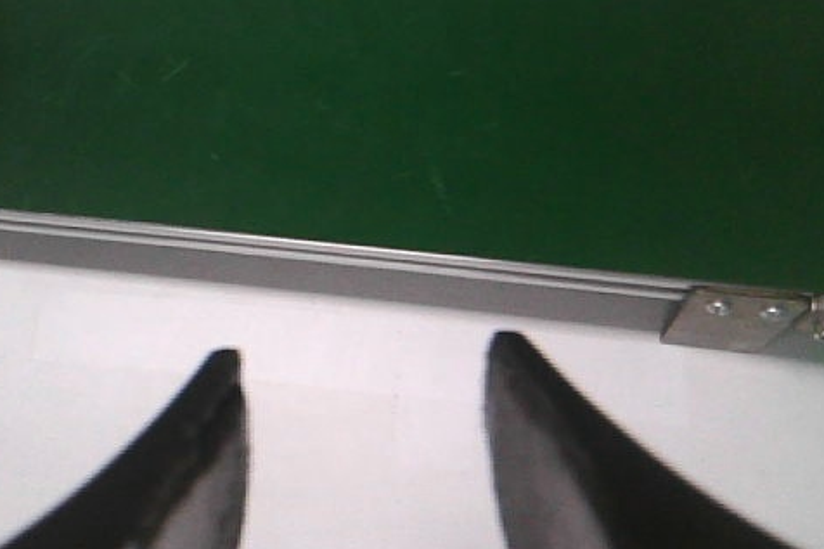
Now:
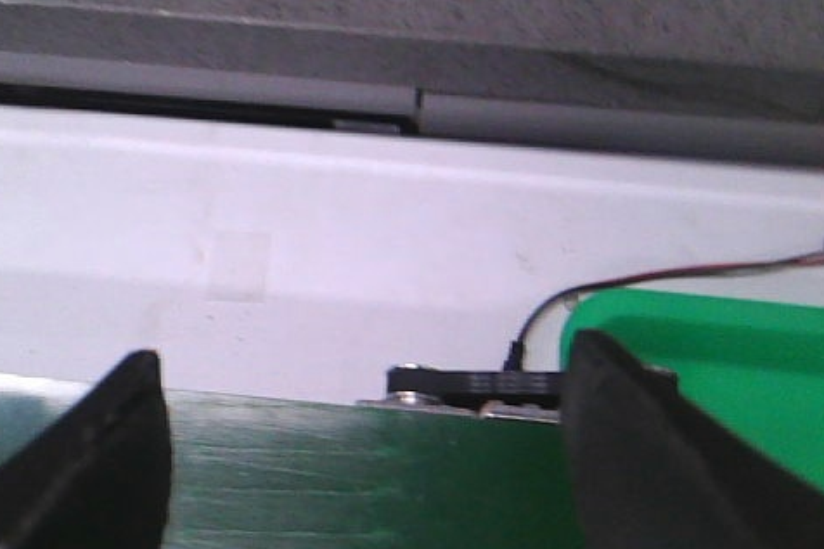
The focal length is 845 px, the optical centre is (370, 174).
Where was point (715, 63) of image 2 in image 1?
out of view
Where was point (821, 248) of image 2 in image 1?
out of view
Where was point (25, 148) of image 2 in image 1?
out of view
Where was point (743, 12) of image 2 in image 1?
out of view
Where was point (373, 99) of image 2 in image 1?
out of view
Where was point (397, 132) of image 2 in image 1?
out of view
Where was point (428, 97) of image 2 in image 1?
out of view
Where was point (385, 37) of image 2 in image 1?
out of view
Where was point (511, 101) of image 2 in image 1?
out of view
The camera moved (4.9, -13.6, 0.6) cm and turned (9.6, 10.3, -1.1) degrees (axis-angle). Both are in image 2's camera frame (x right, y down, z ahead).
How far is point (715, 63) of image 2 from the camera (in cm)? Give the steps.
Match in image 1: out of view, so can't triangulate
Depth: about 39.8 cm
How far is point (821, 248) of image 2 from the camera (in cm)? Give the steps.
Match in image 1: out of view, so can't triangulate
Depth: about 44.4 cm
